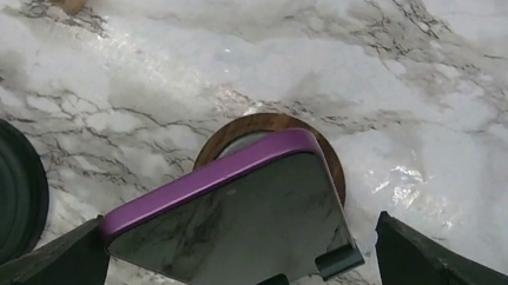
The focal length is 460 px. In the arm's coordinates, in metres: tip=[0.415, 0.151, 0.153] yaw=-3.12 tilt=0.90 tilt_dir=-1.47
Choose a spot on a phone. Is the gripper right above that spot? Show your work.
Phone: at (254, 223)
Going straight down, the gripper lands at: (244, 226)
Offset right in the picture ≈ 0.003 m
Offset up in the picture ≈ 0.000 m
Picture right, in the arm's axes = (cos(yaw), sin(yaw)) = (cos(-3.12), sin(-3.12)) = (-1.000, -0.022)
Picture up, in the arm's axes = (-sin(yaw), cos(yaw)) = (0.022, -1.000)
Move = offset right × picture right + offset up × picture up = 0.003 × (-1.000, -0.022) + 0.000 × (0.022, -1.000) = (-0.003, 0.000) m
New position = tip + move = (0.415, 0.151) + (-0.003, 0.000) = (0.412, 0.151) m
Length of the move = √((-0.003)² + 0.000²) = 0.003 m
Lined up (within 0.02 m)? 0.003 < 0.02, so yes
